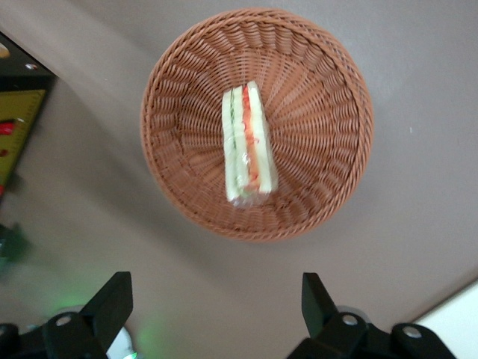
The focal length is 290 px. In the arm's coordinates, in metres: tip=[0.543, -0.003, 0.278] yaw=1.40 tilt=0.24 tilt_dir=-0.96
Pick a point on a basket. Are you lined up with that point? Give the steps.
Basket: pixel (316, 97)
Where the gripper would land: (253, 184)
Error right in the image ≈ 0.068 m
Error up in the image ≈ 0.085 m
Image right, in the arm's axes = (cos(yaw), sin(yaw)) = (cos(1.40), sin(1.40)) = (0.170, 0.985)
Image up, in the arm's axes = (-sin(yaw), cos(yaw)) = (-0.985, 0.170)
Move = error right × image right + error up × image up = 0.068 × (0.170, 0.985) + 0.085 × (-0.985, 0.170) = (-0.072, 0.081) m
Target = tip + move = (0.543, -0.003) + (-0.072, 0.081) = (0.471, 0.078) m
Distance to move = √((-0.072)² + 0.081²) = 0.108 m
Lined up (within 0.02 m)? 0.108 ≥ 0.02, so no
